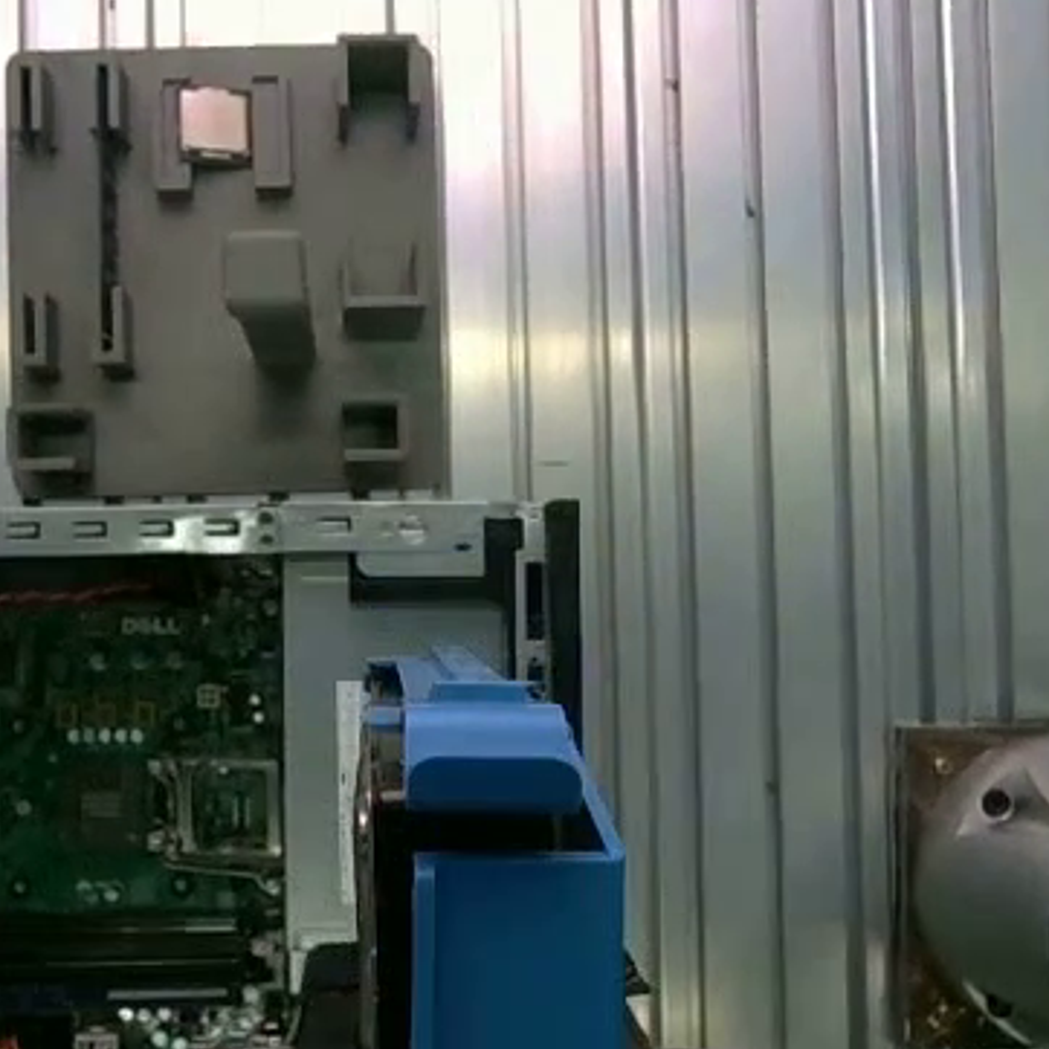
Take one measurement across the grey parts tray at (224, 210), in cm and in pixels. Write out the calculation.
Physical size: about 20.8 cm
Opposite edges: (11, 273), (439, 261)
Apparent size = sqrt((439 - 11)^2 + (273 - 261)^2) = 428 px
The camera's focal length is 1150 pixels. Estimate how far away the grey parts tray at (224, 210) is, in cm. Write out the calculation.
Distance = focal length * physical size / apparent size = 1150 * 20.8 / 428 = 55.9 cm
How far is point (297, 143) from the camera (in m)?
0.558
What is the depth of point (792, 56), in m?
0.576
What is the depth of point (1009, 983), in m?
0.498
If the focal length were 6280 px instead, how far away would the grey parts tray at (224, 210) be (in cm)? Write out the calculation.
Distance = focal length * physical size / apparent size = 6280 * 20.8 / 428 = 305.2 cm
